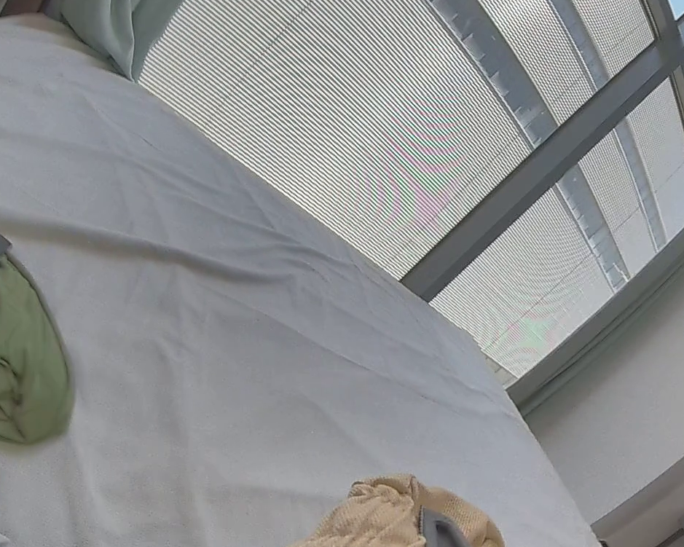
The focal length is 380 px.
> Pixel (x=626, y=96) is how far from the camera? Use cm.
121.1 cm.
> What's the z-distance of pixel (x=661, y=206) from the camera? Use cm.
156.4 cm.
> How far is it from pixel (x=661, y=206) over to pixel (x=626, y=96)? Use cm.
73.9 cm.
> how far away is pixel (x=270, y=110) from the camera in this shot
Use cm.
113.4 cm.
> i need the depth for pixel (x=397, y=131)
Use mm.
1260 mm.
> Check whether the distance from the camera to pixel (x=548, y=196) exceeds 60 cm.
Yes.
